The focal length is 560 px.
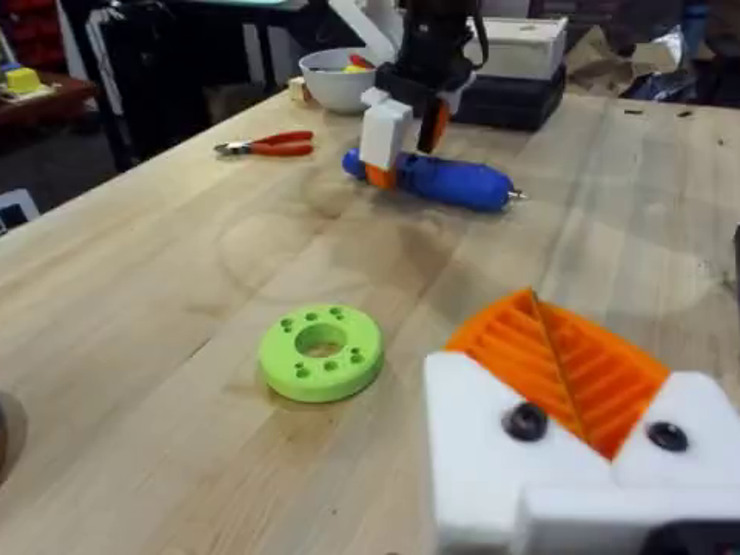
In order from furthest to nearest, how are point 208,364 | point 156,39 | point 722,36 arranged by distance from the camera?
point 156,39 → point 722,36 → point 208,364

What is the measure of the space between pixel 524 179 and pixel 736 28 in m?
1.421

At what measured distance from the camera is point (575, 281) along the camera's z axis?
0.483m

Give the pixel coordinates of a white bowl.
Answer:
[333,70]

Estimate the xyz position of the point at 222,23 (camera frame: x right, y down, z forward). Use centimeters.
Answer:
(-66.0, -114.1, 257.7)

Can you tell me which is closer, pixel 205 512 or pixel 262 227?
pixel 205 512

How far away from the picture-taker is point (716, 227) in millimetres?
540

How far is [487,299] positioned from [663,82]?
128.5cm

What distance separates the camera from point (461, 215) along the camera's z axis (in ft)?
1.944

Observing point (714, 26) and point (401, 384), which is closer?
point (401, 384)

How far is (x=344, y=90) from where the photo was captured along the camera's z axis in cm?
83.7

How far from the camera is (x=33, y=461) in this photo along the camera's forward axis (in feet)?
1.196

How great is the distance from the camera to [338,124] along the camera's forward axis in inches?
33.43

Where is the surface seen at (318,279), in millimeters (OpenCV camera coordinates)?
(-46, 2, 509)

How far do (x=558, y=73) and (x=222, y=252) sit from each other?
55.6 cm

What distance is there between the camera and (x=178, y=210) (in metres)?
0.645

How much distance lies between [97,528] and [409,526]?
175mm

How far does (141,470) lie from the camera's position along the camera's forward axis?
0.352 metres
